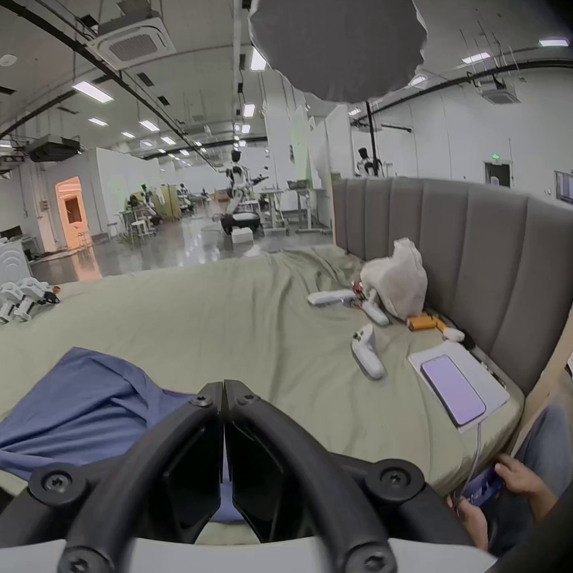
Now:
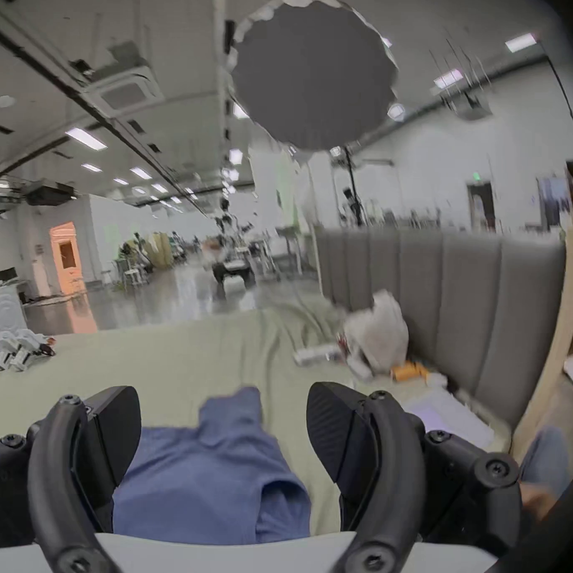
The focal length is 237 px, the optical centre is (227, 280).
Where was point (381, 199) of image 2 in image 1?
[397, 165]
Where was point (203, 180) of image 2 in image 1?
[213, 133]
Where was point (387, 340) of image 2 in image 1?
[406, 287]
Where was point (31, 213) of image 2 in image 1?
[35, 170]
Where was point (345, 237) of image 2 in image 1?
[365, 185]
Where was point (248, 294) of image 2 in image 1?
[255, 245]
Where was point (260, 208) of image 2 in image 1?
[272, 162]
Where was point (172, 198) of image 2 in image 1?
[181, 151]
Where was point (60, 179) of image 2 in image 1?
[66, 134]
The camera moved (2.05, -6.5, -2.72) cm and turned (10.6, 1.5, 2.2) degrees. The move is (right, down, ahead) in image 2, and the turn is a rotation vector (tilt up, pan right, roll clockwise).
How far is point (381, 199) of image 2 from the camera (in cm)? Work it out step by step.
Match in image 1: (397, 165)
Lens distortion: too large to triangulate
Estimated depth ≈ 771.8 cm
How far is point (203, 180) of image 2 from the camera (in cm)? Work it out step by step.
Match in image 1: (213, 133)
Lens distortion: too large to triangulate
Estimated depth ≈ 851.4 cm
